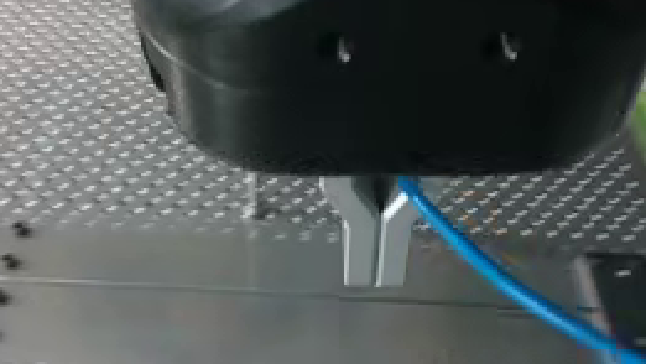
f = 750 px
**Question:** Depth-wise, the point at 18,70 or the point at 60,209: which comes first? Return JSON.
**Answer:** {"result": "point at 60,209"}

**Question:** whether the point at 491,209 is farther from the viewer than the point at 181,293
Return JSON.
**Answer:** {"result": true}

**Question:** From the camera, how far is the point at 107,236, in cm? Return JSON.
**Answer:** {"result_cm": 54.8}

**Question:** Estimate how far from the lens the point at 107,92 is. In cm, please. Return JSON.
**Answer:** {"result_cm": 66.4}

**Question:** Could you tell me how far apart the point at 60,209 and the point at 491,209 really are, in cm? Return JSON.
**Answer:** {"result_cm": 33.3}

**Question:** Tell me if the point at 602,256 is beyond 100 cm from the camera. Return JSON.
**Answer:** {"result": false}

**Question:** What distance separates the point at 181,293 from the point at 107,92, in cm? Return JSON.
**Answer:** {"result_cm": 23.2}

